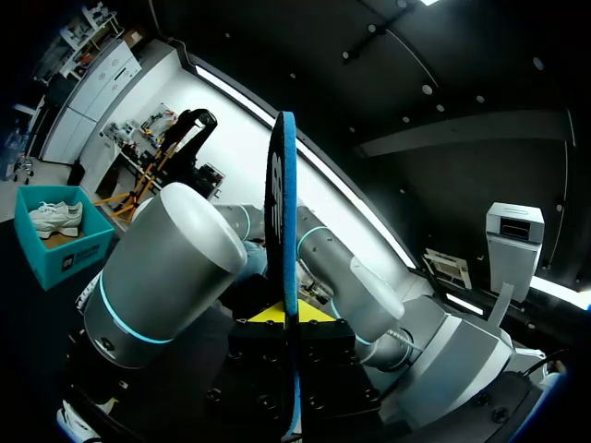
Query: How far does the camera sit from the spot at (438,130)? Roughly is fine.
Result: 1.4 meters
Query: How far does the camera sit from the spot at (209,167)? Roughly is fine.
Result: 2.5 meters
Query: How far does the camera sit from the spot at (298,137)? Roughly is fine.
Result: 2.7 meters
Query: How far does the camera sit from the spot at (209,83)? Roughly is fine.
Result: 2.5 meters
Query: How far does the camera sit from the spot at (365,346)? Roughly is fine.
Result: 0.3 meters
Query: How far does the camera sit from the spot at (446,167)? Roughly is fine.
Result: 2.0 meters
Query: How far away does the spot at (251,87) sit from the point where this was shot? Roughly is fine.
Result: 2.4 meters
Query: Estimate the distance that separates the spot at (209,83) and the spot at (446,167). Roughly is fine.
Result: 4.0 meters
